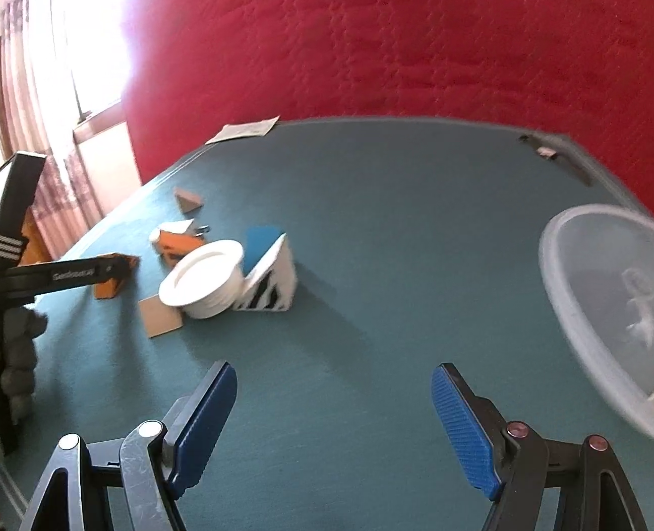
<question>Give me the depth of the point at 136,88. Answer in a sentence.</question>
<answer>The distance between the lens and the point at 136,88 is 687mm.</answer>
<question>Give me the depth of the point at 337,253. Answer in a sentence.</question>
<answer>The distance between the lens and the point at 337,253 is 233mm.</answer>
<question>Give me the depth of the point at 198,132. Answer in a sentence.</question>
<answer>The distance between the lens and the point at 198,132 is 721mm.</answer>
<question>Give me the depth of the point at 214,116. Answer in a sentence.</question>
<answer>The distance between the lens and the point at 214,116 is 683mm.</answer>
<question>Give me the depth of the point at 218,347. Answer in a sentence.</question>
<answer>The distance between the lens and the point at 218,347 is 176mm.</answer>
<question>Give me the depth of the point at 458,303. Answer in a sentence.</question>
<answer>The distance between the lens and the point at 458,303 is 179mm.</answer>
